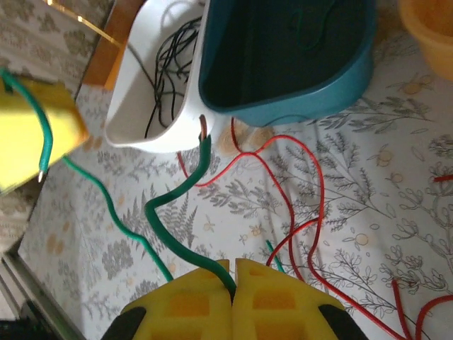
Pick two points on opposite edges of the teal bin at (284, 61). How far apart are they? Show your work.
True size ≈ 16.2 cm
Edges: (201, 63), (372, 63)
Size in pixels = 372 − 201 = 171 px
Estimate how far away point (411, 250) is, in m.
0.194
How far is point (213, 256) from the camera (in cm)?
29.3
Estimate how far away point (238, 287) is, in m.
0.071
